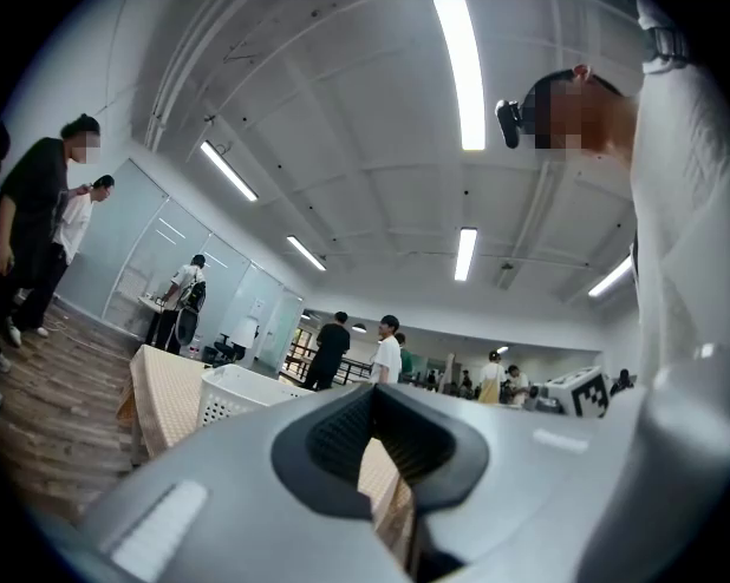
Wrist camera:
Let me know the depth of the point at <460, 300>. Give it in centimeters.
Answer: 365.3cm
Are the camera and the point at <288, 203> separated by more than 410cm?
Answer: no
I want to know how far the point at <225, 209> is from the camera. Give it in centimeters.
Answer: 281.9cm
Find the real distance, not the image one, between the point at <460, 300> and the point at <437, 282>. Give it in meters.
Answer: 0.664m
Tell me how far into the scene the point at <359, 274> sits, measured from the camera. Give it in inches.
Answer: 192.0in
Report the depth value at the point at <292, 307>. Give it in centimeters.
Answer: 469.0cm
